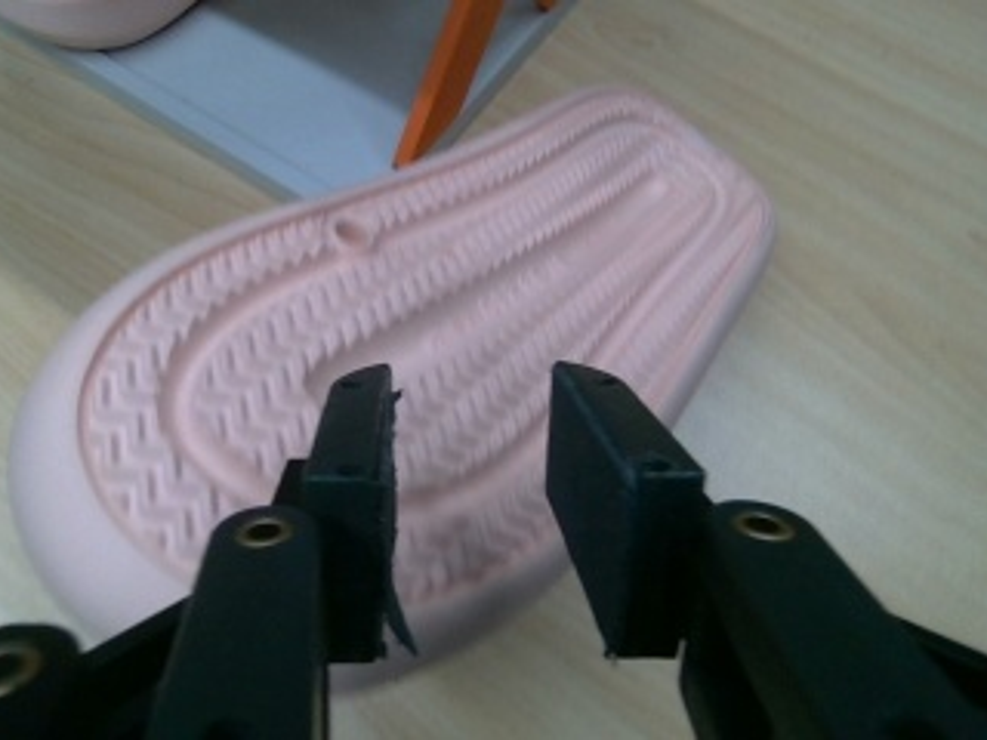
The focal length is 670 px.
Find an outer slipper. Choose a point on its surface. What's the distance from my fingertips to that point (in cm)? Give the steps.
Where the fingertips would meet: at (468, 408), depth ~ 11.2 cm
Outer slipper: at (562, 242), depth ~ 18.4 cm
Ahead = object depth - fingertip depth = 18.4 - 11.2 = 7.2 cm
Right of the fingertips ~ 3.2 cm
Down from the fingertips ~ -4.2 cm
Total distance = sqrt(ahead**2 + right**2 + down**2) = sqrt(7.2**2 + 3.2**2 + (-4.2)**2) = 8.9 cm
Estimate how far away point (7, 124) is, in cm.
28.1
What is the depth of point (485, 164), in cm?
18.8
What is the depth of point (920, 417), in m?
0.24
